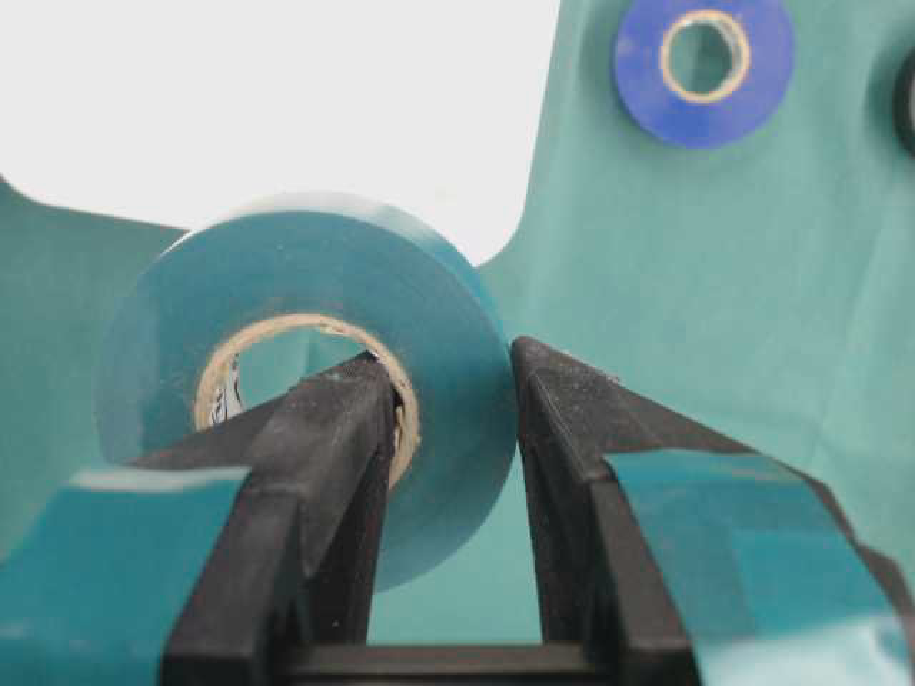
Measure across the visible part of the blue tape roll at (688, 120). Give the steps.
Real span: about 7.3 cm
Edges: (615, 74), (791, 74)
Span in pixels = 791 - 615 = 176 px
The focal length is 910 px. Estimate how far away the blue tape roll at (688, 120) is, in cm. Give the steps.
Depth = focal length * real span / span in pixels = 910 * 7.3 / 176 = 37.7 cm
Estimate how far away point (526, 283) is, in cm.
41.9
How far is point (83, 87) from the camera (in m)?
0.403
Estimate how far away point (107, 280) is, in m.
0.422
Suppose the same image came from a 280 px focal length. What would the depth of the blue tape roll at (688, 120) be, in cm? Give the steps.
Depth = focal length * real span / span in pixels = 280 * 7.3 / 176 = 11.6 cm
